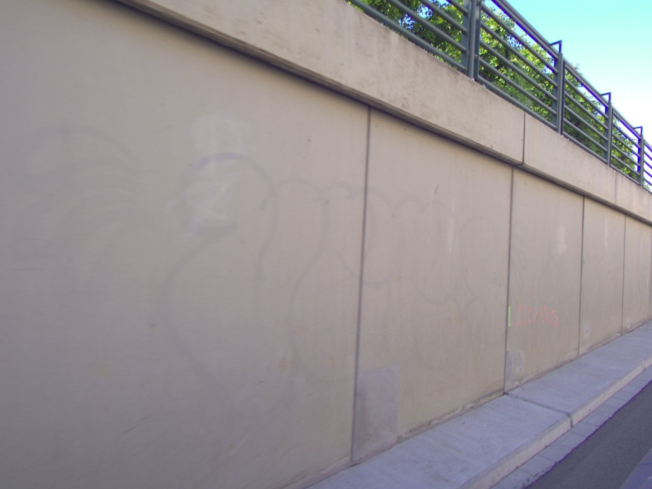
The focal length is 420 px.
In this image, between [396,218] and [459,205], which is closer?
[396,218]

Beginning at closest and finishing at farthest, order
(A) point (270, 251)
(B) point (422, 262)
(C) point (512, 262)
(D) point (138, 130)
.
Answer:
1. (D) point (138, 130)
2. (A) point (270, 251)
3. (B) point (422, 262)
4. (C) point (512, 262)

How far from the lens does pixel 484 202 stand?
371cm

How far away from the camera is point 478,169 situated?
3624mm

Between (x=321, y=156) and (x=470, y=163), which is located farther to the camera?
(x=470, y=163)

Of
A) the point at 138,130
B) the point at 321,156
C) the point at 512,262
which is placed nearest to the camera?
the point at 138,130

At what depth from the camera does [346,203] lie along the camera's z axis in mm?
2646

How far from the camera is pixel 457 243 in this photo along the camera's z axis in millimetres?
3411

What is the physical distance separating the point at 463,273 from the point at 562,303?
2.12 m

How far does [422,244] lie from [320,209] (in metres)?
0.99

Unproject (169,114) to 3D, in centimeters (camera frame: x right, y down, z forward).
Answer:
(-71, -57, 191)

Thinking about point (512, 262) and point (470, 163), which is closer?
point (470, 163)

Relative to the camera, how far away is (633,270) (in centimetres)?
684

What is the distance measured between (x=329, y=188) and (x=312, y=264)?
450 mm

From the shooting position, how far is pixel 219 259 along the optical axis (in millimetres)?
2075

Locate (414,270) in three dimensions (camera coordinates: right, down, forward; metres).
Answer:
(0.64, 0.18, 3.07)

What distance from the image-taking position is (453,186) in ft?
11.2

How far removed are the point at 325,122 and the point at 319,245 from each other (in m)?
0.72

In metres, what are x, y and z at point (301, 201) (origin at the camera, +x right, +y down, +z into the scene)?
(-0.14, -0.24, 2.40)

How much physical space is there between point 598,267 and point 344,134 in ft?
15.8

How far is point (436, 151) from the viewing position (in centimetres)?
322

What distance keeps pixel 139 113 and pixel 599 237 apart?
19.6 ft

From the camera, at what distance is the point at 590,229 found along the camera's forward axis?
17.9 feet
